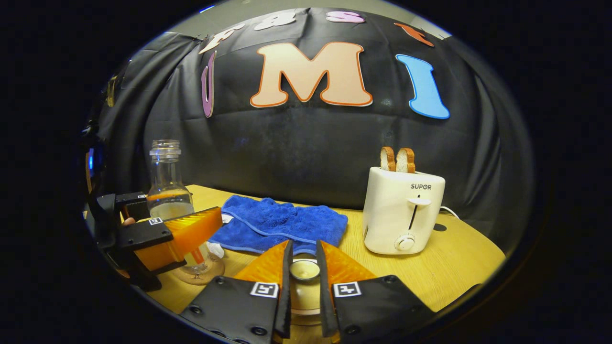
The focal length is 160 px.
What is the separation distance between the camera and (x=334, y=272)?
0.077 metres

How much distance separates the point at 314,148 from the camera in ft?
1.467

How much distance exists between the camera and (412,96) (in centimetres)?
33.2

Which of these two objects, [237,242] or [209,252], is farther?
[237,242]

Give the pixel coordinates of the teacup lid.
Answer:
(304,270)

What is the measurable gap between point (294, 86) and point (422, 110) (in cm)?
41.5

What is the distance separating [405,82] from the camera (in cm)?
32.5

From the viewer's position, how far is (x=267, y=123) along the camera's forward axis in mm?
456

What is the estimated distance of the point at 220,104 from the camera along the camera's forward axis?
0.469 metres

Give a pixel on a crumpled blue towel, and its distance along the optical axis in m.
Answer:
(282, 227), 0.294 m

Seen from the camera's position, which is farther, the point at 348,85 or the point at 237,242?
the point at 348,85

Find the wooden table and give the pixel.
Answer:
(454, 267)

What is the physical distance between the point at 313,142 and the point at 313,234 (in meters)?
0.301

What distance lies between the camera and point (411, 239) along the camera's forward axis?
188 mm

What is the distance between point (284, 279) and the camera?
2.75 inches

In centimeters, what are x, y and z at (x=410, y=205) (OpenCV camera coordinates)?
(16.4, 5.3, 19.5)

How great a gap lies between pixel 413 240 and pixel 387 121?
0.364 metres

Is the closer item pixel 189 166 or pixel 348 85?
pixel 348 85

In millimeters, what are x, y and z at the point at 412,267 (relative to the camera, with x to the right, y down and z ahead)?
(188, 183, 172)

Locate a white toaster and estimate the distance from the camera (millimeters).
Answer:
(404, 215), 201 millimeters

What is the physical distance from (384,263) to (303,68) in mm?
612
